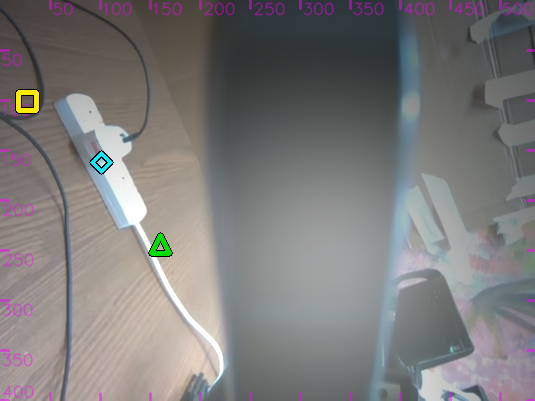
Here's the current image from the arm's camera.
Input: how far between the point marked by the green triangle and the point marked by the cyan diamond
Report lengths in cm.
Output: about 19.8cm
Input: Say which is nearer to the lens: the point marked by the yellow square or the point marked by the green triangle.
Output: the point marked by the yellow square
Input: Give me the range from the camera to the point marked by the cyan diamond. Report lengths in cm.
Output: about 53.8cm
